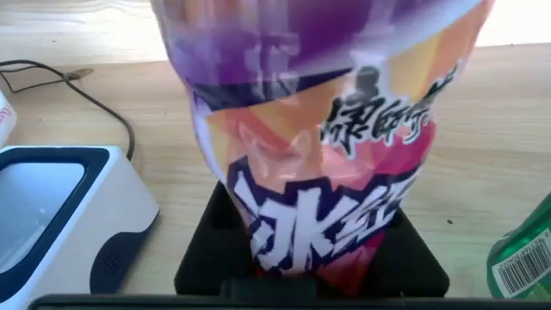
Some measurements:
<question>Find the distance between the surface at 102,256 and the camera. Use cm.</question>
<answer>About 15.2 cm.</answer>
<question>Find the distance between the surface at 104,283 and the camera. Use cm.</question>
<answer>About 15.5 cm.</answer>
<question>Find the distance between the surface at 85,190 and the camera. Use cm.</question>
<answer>About 15.0 cm.</answer>
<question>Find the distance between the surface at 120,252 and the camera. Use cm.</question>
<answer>About 16.7 cm.</answer>
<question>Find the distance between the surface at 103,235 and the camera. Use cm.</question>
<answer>About 15.4 cm.</answer>
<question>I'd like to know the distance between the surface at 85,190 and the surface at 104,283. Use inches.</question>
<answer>About 2.1 in.</answer>
